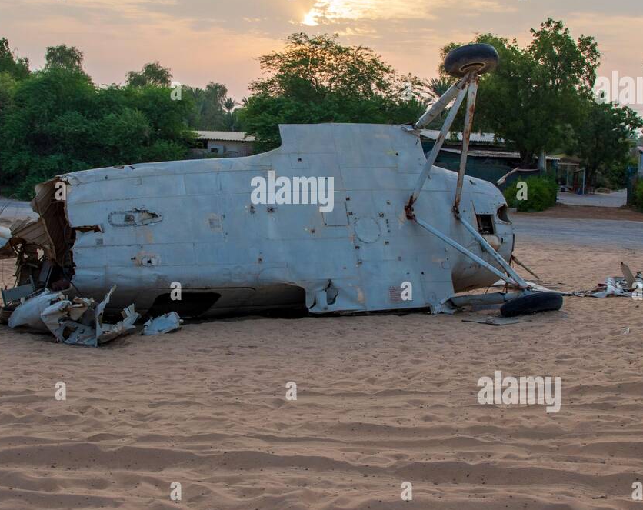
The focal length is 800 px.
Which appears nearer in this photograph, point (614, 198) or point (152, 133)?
point (152, 133)

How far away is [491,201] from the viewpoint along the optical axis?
38.4 ft

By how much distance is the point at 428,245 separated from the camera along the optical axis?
1086cm

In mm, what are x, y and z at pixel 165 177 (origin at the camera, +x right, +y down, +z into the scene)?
(-1963, -979, 10032)

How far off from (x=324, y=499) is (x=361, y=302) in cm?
584

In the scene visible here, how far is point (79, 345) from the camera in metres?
8.85

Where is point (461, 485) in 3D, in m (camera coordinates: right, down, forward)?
(0.82, 1.35, 4.82)

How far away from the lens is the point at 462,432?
5.77 meters

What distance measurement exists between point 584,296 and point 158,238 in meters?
6.35

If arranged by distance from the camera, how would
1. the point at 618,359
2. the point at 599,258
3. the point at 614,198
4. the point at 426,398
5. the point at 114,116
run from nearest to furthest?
the point at 426,398 < the point at 618,359 < the point at 599,258 < the point at 114,116 < the point at 614,198

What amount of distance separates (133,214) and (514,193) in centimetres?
2570

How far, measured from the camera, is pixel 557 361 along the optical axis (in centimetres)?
797

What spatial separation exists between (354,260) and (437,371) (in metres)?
3.07

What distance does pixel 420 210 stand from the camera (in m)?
11.0

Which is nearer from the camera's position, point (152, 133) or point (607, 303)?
point (607, 303)

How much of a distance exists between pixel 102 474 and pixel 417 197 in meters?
6.81

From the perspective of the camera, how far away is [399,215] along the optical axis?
10.8m

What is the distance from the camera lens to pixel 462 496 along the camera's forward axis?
4593 millimetres

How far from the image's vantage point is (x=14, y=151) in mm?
31789

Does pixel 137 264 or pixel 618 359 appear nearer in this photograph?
pixel 618 359

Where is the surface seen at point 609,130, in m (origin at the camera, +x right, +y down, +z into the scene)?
(19.36, -8.40, 54.55)

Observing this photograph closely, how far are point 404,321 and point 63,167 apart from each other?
78.3 feet

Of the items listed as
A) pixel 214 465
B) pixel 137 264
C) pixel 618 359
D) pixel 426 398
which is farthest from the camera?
pixel 137 264
